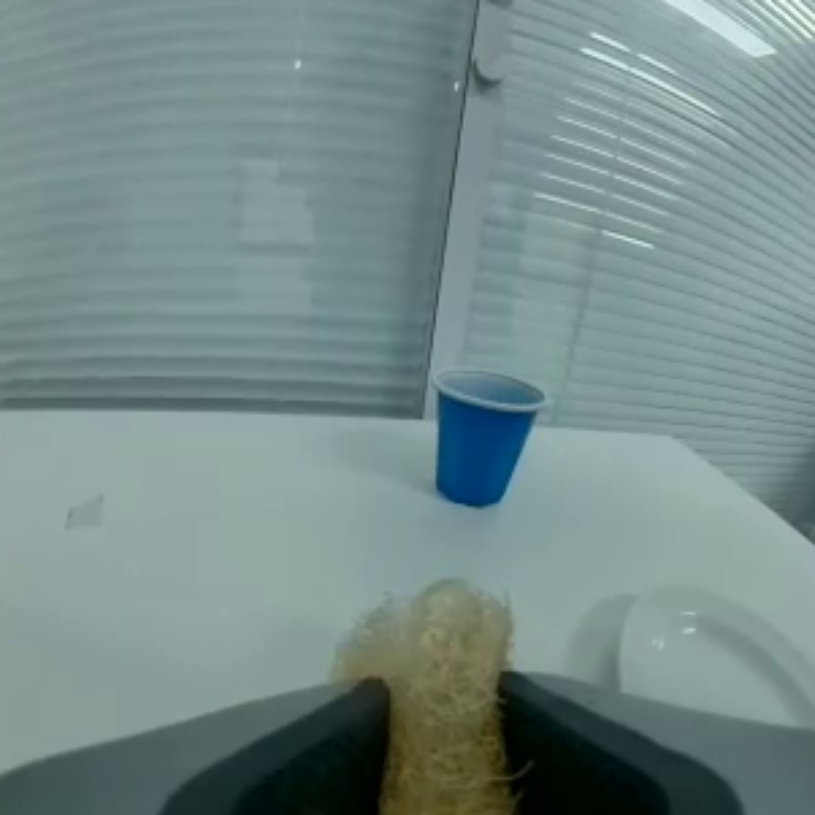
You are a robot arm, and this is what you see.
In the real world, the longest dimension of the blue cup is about 90 millimetres.
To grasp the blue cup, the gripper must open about 54 millimetres.
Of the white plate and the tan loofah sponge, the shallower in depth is the tan loofah sponge.
